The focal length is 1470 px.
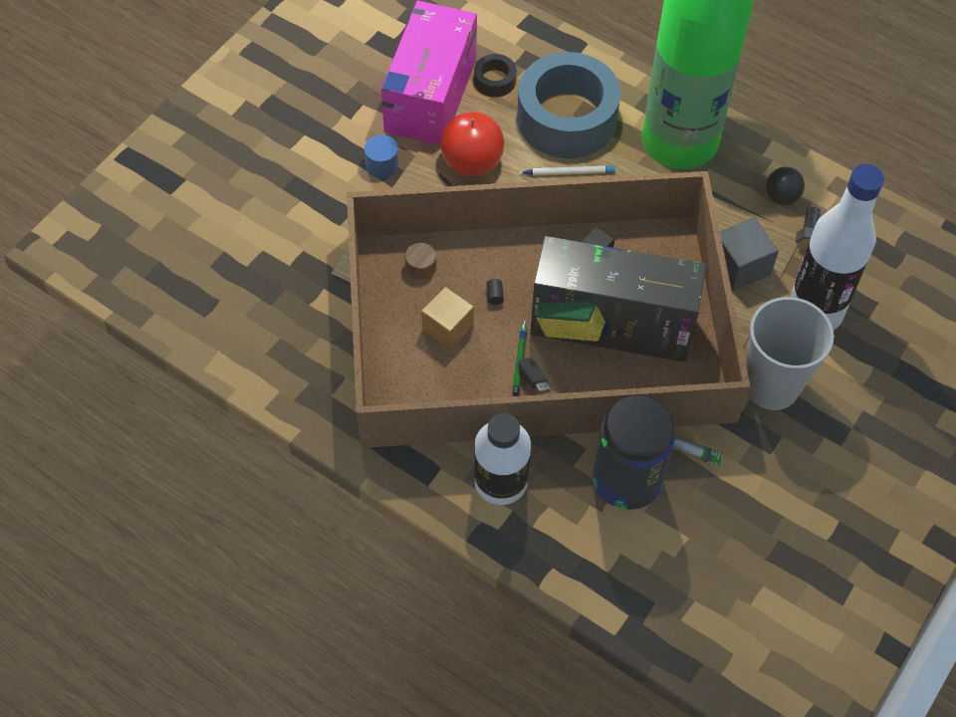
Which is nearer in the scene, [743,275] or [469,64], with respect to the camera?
[743,275]

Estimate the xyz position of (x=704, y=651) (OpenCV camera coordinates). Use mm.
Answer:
(211, 273, 1369)

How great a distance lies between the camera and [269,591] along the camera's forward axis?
218.8 centimetres

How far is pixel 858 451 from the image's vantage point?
1474 millimetres

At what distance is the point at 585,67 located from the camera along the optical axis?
165.6 centimetres

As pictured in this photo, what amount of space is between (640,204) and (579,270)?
6.61 inches

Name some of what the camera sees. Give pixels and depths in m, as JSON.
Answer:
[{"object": "box", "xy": [623, 295], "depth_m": 1.441}]

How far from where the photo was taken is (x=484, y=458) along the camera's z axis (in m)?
1.374

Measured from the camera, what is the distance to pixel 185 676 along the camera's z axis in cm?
212.2

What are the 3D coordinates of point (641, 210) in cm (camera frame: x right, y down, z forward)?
(17.7, -16.0, 159.2)

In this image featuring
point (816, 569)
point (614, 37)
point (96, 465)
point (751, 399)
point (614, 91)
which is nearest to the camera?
point (816, 569)

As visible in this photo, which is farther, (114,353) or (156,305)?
(114,353)

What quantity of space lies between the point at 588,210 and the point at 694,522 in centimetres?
36.4

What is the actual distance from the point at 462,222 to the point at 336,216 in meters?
0.141

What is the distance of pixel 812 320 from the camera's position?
56.86 inches

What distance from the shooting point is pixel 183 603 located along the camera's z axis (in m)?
2.177

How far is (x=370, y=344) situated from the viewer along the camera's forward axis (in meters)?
1.525

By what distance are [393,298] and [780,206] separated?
44.0 cm
